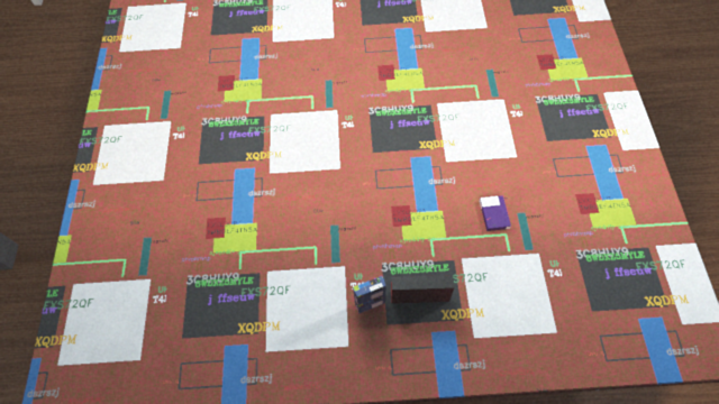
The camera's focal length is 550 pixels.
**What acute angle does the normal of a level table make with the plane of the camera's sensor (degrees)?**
About 62 degrees.

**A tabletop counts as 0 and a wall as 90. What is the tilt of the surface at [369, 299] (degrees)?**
About 90 degrees.

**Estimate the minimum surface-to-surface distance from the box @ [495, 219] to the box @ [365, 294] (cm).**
About 25 cm.

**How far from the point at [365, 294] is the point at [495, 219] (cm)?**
About 33 cm.

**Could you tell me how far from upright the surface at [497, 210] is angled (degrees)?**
About 90 degrees.

